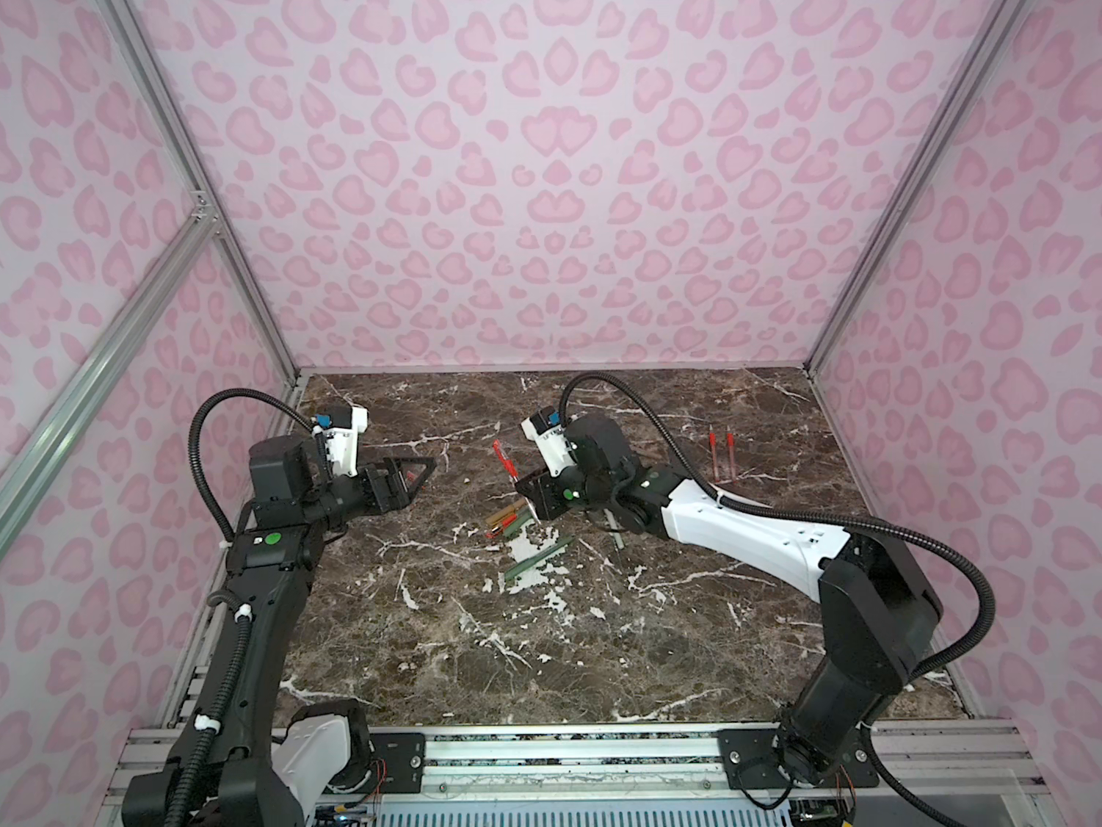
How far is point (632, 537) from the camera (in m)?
0.97
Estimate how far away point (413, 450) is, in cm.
109.5
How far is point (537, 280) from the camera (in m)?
1.10
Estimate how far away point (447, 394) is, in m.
1.19
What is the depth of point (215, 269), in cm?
99.9
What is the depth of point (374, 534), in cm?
97.8
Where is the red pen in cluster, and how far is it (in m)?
(495, 531), 0.972 m
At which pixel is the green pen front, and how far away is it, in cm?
(566, 541), 96.0 cm
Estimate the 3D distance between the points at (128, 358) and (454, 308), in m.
0.59
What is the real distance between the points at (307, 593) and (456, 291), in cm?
70.7
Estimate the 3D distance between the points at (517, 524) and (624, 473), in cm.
36.1
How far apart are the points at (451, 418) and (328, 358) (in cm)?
34.2
